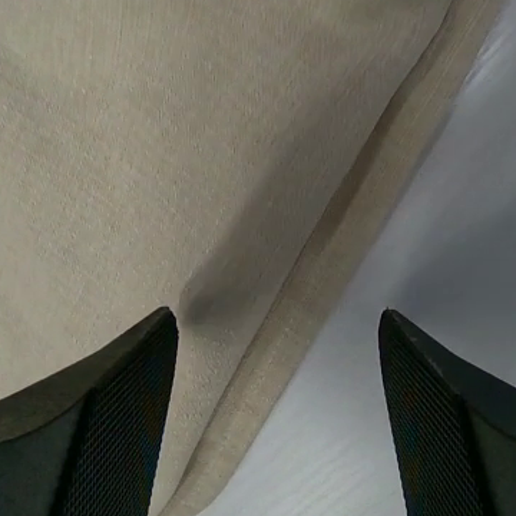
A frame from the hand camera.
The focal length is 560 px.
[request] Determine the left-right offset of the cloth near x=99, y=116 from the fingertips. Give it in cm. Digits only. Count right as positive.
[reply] -5.1
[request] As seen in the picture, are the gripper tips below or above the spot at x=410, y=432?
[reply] above
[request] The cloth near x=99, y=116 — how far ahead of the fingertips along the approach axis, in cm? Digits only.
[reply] 5.1
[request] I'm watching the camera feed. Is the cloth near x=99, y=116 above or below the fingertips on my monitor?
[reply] above
